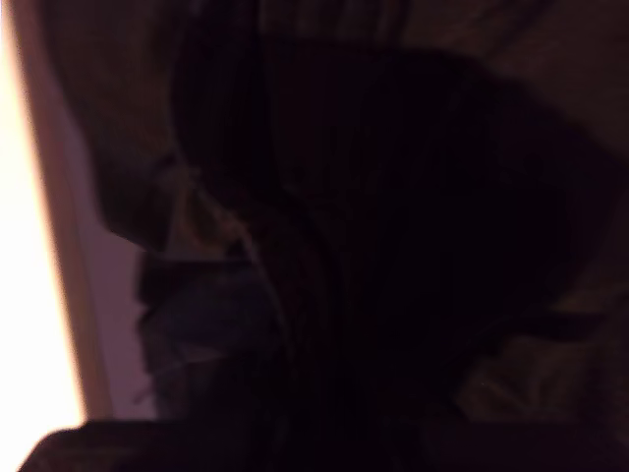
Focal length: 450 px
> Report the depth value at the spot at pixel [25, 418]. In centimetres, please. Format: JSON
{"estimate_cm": 21.0}
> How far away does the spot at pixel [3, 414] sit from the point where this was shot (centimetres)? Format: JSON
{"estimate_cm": 21.0}
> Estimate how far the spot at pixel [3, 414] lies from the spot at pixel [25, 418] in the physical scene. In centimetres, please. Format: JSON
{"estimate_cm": 1.1}
